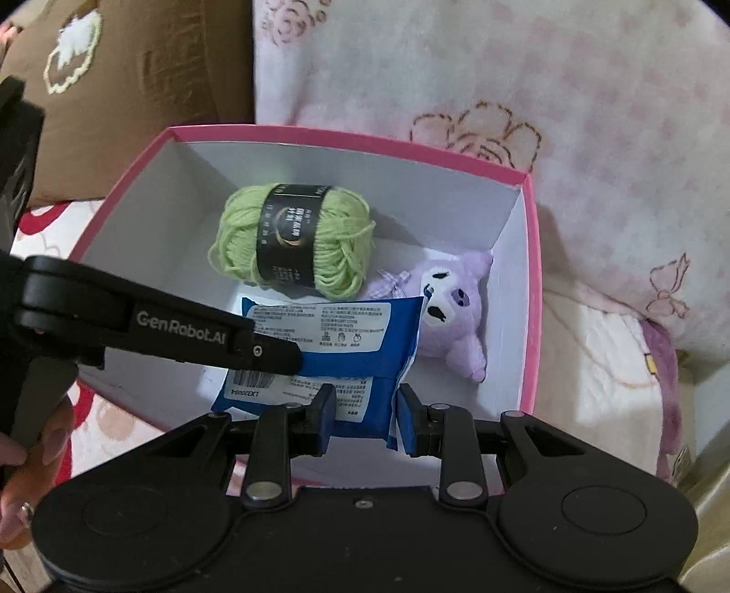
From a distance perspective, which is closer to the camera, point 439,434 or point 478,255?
point 439,434

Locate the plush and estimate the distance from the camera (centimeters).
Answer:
(450, 310), 22.3 centimeters

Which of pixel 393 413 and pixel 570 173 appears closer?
pixel 393 413

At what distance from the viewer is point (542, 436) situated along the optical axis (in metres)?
0.08

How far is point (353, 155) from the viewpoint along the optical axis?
21.6 cm

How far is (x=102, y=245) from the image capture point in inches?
7.30

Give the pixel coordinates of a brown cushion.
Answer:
[114, 69]

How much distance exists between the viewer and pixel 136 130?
0.23 metres

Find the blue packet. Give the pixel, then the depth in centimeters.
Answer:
[347, 338], 13.9 centimeters

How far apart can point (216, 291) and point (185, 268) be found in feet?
0.16

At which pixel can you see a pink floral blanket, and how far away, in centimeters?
(547, 91), 15.5 centimeters

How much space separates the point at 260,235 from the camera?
0.719 feet

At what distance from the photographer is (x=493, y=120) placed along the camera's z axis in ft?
0.61

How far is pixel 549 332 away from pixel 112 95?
0.44 m

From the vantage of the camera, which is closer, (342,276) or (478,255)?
(342,276)

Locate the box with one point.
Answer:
[531,283]

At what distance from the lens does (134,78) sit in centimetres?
18.9

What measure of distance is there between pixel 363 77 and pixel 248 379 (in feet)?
0.66

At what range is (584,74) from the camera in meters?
0.13

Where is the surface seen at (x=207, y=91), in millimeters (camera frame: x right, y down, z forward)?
(-128, -186, 217)

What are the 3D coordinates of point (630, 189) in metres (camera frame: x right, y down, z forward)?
(0.192, -0.089, 0.175)

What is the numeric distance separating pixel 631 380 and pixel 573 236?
5.39 inches

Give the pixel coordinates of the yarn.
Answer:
[292,240]
